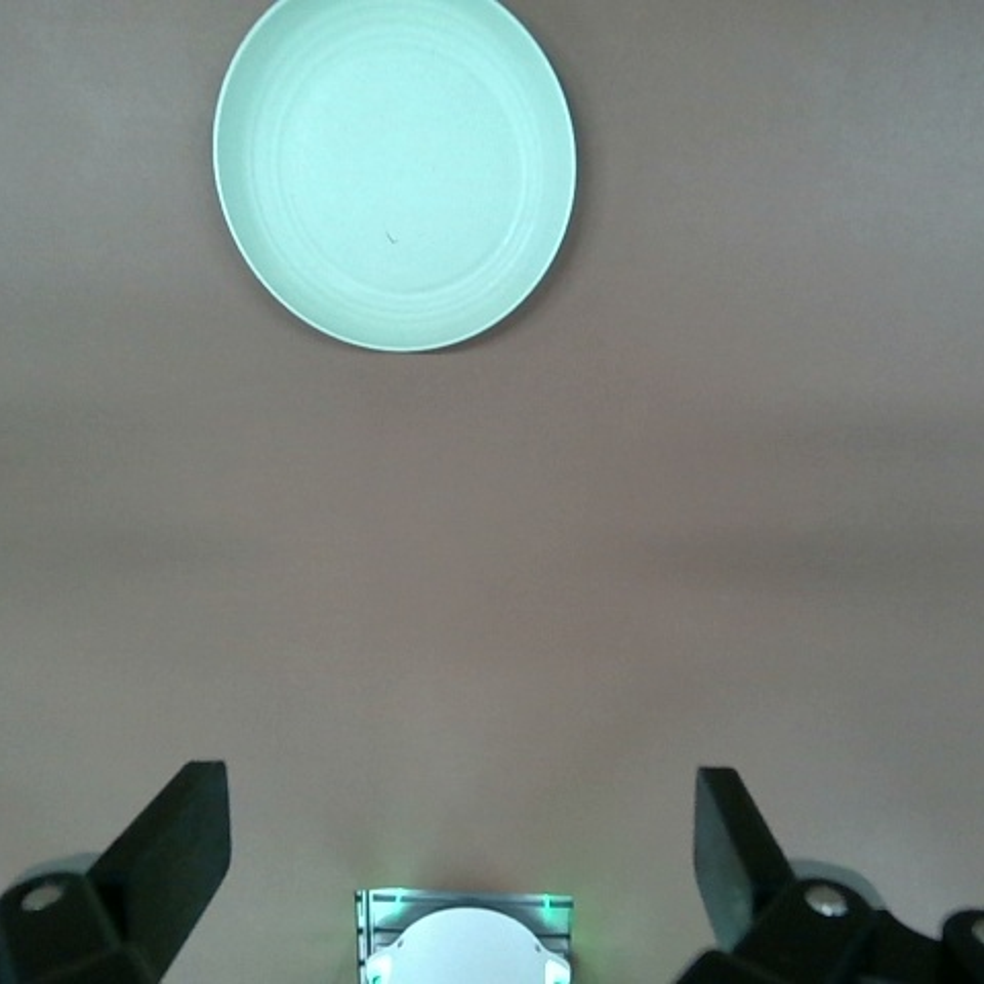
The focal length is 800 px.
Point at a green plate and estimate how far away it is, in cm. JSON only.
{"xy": [396, 142], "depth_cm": 50.8}
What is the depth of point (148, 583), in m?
0.613
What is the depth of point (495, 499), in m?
0.588
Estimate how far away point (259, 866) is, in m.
0.699
